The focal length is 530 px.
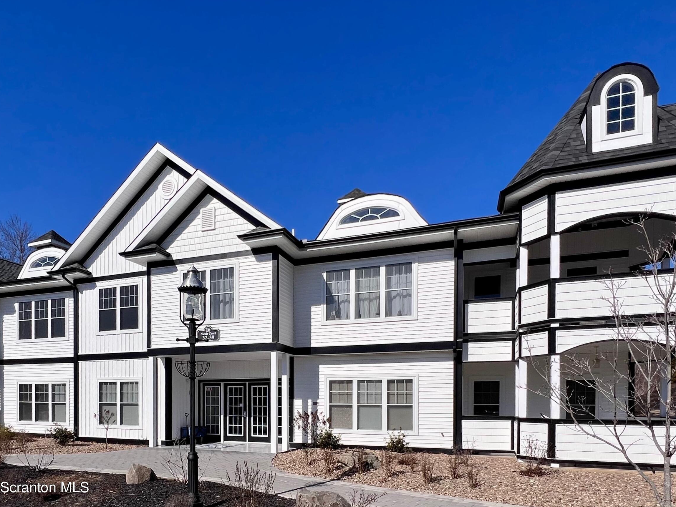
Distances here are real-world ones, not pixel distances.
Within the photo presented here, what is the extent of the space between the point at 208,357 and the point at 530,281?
9830 mm

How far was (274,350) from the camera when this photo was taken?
14207mm

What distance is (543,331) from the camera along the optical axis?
40.0 feet

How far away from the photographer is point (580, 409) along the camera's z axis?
14.0 m

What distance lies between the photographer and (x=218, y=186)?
1511cm

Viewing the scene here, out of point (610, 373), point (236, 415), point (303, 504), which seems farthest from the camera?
point (236, 415)

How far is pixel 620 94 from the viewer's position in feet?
40.0

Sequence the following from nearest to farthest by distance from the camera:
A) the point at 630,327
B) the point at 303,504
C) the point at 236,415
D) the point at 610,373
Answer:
1. the point at 303,504
2. the point at 630,327
3. the point at 610,373
4. the point at 236,415

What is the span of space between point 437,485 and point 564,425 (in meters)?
3.46

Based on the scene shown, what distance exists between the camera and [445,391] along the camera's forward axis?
14168 mm

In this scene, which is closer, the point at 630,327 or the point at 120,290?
the point at 630,327

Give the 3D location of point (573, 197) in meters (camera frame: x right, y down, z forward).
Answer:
(5.30, -1.26, 12.11)

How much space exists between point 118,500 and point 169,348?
7112 mm

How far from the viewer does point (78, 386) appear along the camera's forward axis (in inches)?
697

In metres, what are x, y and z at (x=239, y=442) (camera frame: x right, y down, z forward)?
(-3.10, 5.95, 16.53)

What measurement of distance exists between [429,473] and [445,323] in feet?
15.8

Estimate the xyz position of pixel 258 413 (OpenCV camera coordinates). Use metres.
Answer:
(-2.50, 5.04, 16.55)

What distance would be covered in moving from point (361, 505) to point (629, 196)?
8701mm

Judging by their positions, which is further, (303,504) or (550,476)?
(550,476)

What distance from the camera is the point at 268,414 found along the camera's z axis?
53.6 ft

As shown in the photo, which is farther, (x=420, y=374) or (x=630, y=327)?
(x=420, y=374)

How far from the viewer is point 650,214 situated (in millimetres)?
11524

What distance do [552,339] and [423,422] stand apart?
14.1ft
